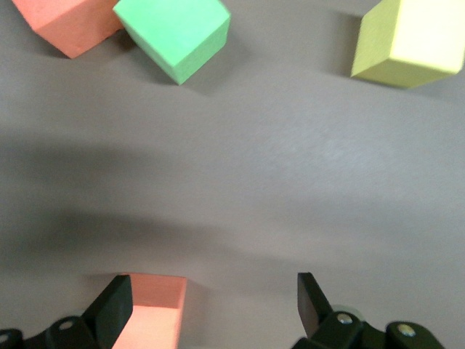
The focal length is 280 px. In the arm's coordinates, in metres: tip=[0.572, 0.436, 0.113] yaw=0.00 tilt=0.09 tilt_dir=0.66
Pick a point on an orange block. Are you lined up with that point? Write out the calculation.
Orange block: at (75, 25)
Where the gripper would land: (214, 228)
Offset right in the picture ≈ -0.105 m
Offset up in the picture ≈ 0.174 m
Picture right, in the arm's axes = (cos(yaw), sin(yaw)) = (cos(0.00), sin(0.00)) = (1.000, 0.000)
Picture up, in the arm's axes = (-sin(yaw), cos(yaw)) = (0.000, 1.000)
Move = offset right × picture right + offset up × picture up = -0.105 × (1.000, 0.000) + 0.174 × (0.000, 1.000) = (-0.105, 0.174) m
Goal = tip + move = (0.572, 0.436) + (-0.105, 0.174) = (0.467, 0.610) m
Distance to move = √((-0.105)² + 0.174²) = 0.203 m
Lined up (within 0.02 m)? 0.203 ≥ 0.02, so no
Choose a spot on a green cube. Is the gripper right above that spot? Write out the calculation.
Green cube: at (182, 33)
Where the gripper would land: (214, 228)
Offset right in the picture ≈ -0.021 m
Offset up in the picture ≈ 0.161 m
Picture right, in the arm's axes = (cos(yaw), sin(yaw)) = (cos(0.00), sin(0.00)) = (1.000, 0.000)
Picture up, in the arm's axes = (-sin(yaw), cos(yaw)) = (0.000, 1.000)
Move = offset right × picture right + offset up × picture up = -0.021 × (1.000, 0.000) + 0.161 × (0.000, 1.000) = (-0.021, 0.161) m
Goal = tip + move = (0.572, 0.436) + (-0.021, 0.161) = (0.551, 0.597) m
Distance to move = √((-0.021)² + 0.161²) = 0.162 m
Lined up (within 0.02 m)? 0.162 ≥ 0.02, so no
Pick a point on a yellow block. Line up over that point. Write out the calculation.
Yellow block: at (410, 46)
Where the gripper would land: (214, 228)
Offset right in the picture ≈ 0.159 m
Offset up in the picture ≈ 0.157 m
Picture right, in the arm's axes = (cos(yaw), sin(yaw)) = (cos(0.00), sin(0.00)) = (1.000, 0.000)
Picture up, in the arm's axes = (-sin(yaw), cos(yaw)) = (0.000, 1.000)
Move = offset right × picture right + offset up × picture up = 0.159 × (1.000, 0.000) + 0.157 × (0.000, 1.000) = (0.159, 0.157) m
Goal = tip + move = (0.572, 0.436) + (0.159, 0.157) = (0.731, 0.593) m
Distance to move = √(0.159² + 0.157²) = 0.223 m
Lined up already (within 0.02 m)? 0.223 ≥ 0.02, so no
